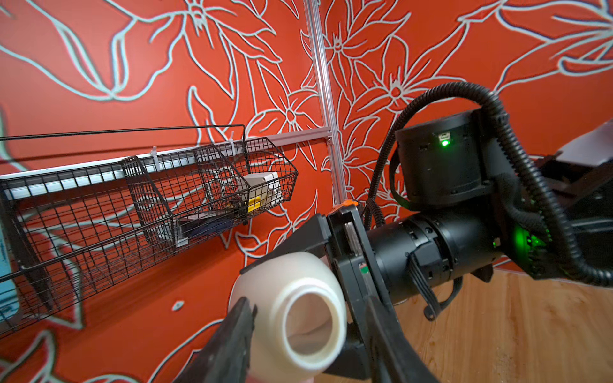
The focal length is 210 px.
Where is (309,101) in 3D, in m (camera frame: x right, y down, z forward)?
(-0.003, -0.264, 0.720)

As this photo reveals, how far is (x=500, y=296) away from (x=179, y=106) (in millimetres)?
739

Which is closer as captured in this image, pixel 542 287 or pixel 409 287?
pixel 409 287

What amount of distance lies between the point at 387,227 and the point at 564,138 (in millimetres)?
566

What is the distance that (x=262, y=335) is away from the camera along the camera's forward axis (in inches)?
3.35

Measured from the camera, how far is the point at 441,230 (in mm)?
159

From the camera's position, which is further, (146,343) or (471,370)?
(146,343)

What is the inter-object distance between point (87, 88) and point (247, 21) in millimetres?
370

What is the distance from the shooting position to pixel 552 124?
458 mm

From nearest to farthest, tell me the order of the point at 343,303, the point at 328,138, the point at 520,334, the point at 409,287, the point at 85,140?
the point at 343,303 < the point at 409,287 < the point at 85,140 < the point at 520,334 < the point at 328,138

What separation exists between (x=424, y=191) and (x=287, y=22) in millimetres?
677

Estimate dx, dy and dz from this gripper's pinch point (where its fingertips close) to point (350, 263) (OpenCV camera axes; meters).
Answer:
(0.027, -0.002, 0.047)

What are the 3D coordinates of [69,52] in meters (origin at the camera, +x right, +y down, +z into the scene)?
(-0.341, -0.176, 0.303)

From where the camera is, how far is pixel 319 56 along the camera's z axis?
0.74 meters

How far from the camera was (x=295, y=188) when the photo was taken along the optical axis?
2.194 ft

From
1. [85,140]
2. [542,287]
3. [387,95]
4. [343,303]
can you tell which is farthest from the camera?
[387,95]

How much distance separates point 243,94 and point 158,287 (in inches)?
16.51

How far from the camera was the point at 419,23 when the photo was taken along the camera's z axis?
0.55 metres

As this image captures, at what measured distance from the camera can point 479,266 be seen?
0.16 metres

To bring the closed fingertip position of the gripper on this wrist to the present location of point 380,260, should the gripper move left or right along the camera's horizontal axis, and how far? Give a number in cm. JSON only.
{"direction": "right", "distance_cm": 5.0}

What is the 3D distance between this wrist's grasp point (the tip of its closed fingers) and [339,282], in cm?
5.8

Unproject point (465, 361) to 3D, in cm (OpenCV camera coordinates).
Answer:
(24.8, 26.4, 34.3)

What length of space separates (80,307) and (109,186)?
16.7 centimetres

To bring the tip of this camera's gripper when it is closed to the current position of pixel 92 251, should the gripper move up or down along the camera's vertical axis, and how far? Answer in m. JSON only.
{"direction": "down", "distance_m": 0.043}

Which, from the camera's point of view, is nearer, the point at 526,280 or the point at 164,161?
the point at 164,161

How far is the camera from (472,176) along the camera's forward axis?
0.478 feet

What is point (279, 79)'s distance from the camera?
0.62m
